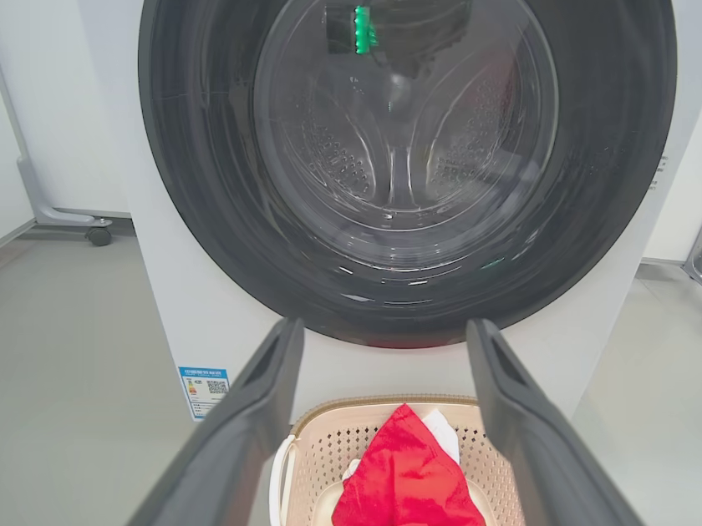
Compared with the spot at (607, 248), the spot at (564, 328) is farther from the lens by 9 centimeters.
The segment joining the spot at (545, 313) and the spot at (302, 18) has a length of 40 centimeters.
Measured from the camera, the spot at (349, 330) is 46 centimeters away.
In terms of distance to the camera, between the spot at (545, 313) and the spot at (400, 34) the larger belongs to the spot at (545, 313).
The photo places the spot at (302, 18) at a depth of 36 centimeters.
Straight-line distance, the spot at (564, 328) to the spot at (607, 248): 13 centimeters.
